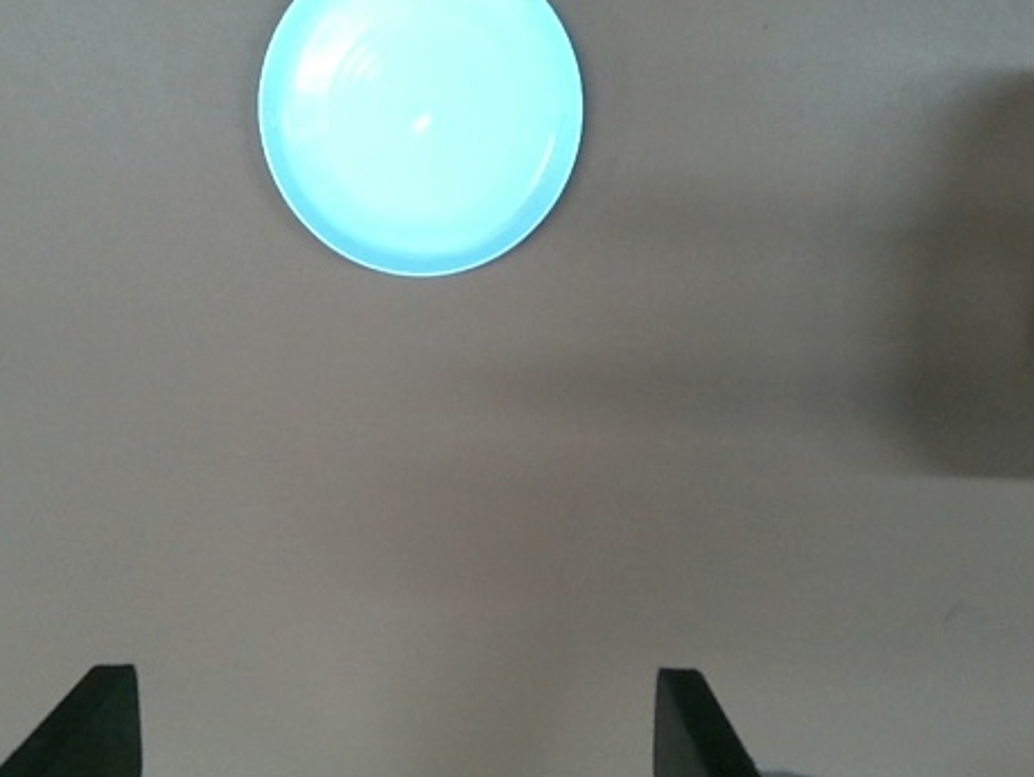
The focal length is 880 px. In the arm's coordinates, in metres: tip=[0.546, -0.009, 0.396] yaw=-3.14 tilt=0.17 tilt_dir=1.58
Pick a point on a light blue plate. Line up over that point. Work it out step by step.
Light blue plate: pixel (423, 105)
Spot straight below the gripper: (433, 320)
Offset right in the picture ≈ -0.003 m
Offset up in the picture ≈ 0.129 m
Picture right, in the arm's axes = (cos(yaw), sin(yaw)) = (cos(-3.14), sin(-3.14)) = (-1.000, -0.002)
Picture up, in the arm's axes = (-sin(yaw), cos(yaw)) = (0.002, -1.000)
Move = offset right * picture right + offset up * picture up = -0.003 * (-1.000, -0.002) + 0.129 * (0.002, -1.000) = (0.003, -0.129) m
Goal = tip + move = (0.546, -0.009) + (0.003, -0.129) = (0.549, -0.138) m
Length of the move = sqrt(0.003^2 + (-0.129)^2) = 0.129 m
Already lined up (within 0.02 m)? 0.129 >= 0.02, so no
